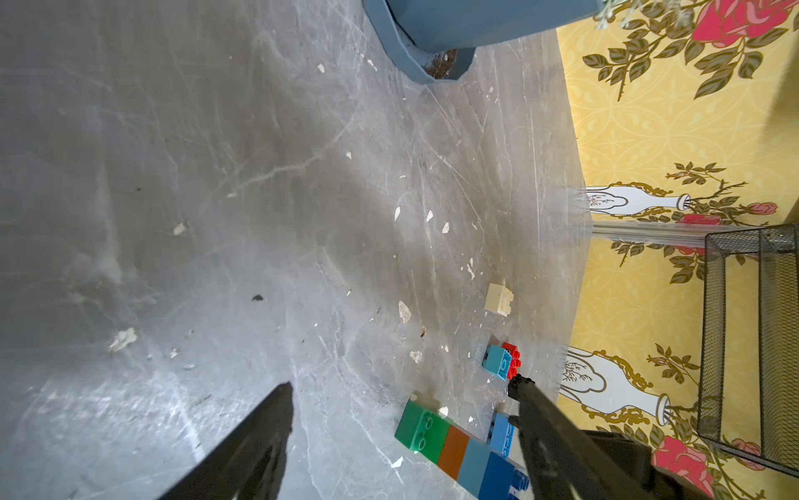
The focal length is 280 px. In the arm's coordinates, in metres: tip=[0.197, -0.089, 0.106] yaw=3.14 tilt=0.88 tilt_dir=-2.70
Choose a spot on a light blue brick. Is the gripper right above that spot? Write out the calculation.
Light blue brick: pixel (497, 359)
Spot straight below the gripper: (275, 319)
Error right in the picture ≈ 0.265 m
Error up in the picture ≈ -0.125 m
Picture right, in the arm's axes = (cos(yaw), sin(yaw)) = (cos(3.14), sin(3.14)) = (-1.000, 0.002)
Picture up, in the arm's axes = (-sin(yaw), cos(yaw)) = (-0.002, -1.000)
Move = error right × picture right + error up × picture up = 0.265 × (-1.000, 0.002) + (-0.125) × (-0.002, -1.000) = (-0.265, 0.126) m
Goal = tip + move = (0.197, -0.089) + (-0.265, 0.126) = (-0.068, 0.037) m
Length of the move = √((-0.265)² + 0.126²) = 0.293 m
Lined up (within 0.02 m)? 0.293 ≥ 0.02, so no
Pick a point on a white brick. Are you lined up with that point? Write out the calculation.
White brick: pixel (498, 298)
Spot straight below the gripper: (275, 319)
Error right in the picture ≈ 0.264 m
Error up in the picture ≈ -0.049 m, after correcting for the viewing angle (in raw pixels, the point is above the landing spot)
Picture right, in the arm's axes = (cos(yaw), sin(yaw)) = (cos(3.14), sin(3.14)) = (-1.000, 0.002)
Picture up, in the arm's axes = (-sin(yaw), cos(yaw)) = (-0.002, -1.000)
Move = error right × picture right + error up × picture up = 0.264 × (-1.000, 0.002) + (-0.049) × (-0.002, -1.000) = (-0.264, 0.050) m
Goal = tip + move = (0.197, -0.089) + (-0.264, 0.050) = (-0.067, -0.039) m
Length of the move = √((-0.264)² + 0.050²) = 0.269 m
Lined up (within 0.02 m)? 0.269 ≥ 0.02, so no
